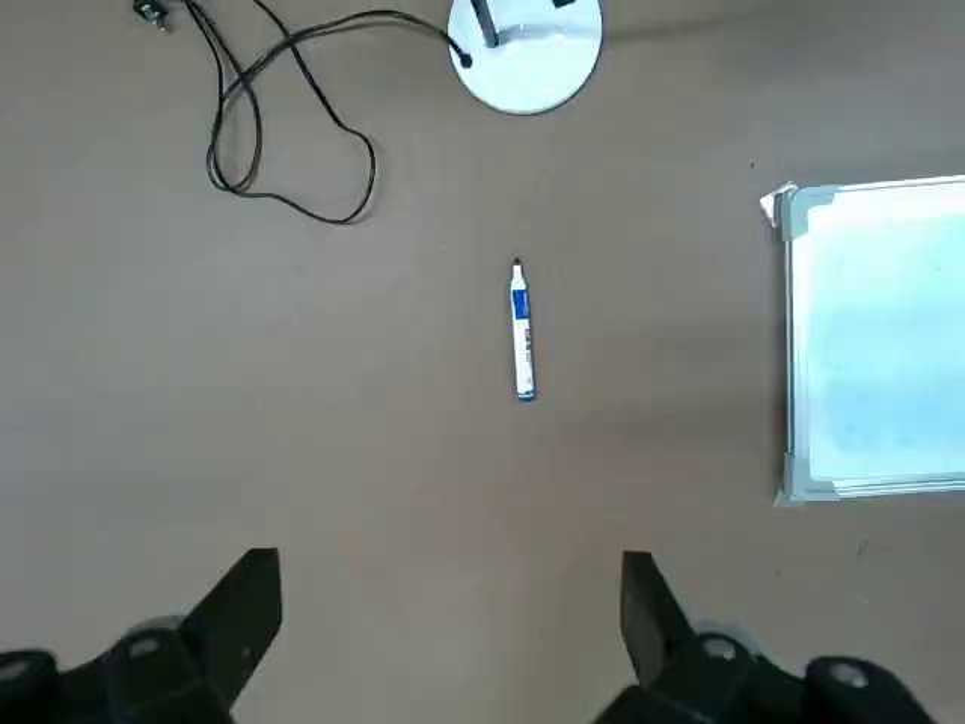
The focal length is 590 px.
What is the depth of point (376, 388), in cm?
58.3
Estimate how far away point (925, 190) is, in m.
0.527
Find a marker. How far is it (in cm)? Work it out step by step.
Location: (523, 334)
Endpoints: (517, 258), (526, 399)
Size in the image = √((526 - 517)² + (399 - 258)²) = 141 px
Real size ≈ 13.6 cm
Distance from the camera = focal length × real size / size in the image = 590 × 13.6 / 141 = 56.9 cm
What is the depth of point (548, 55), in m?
0.525
